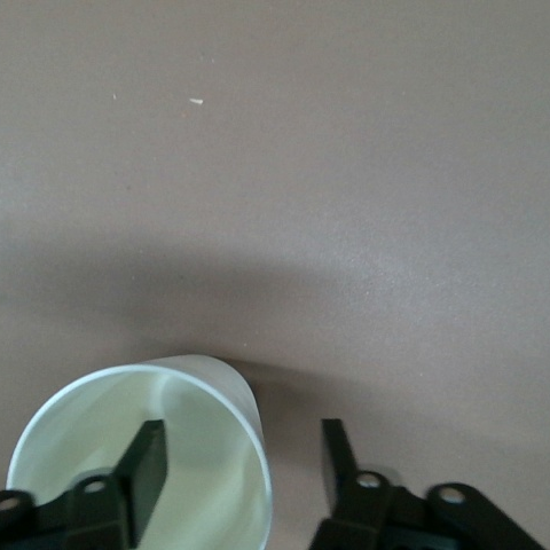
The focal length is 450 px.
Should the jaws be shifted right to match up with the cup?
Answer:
no
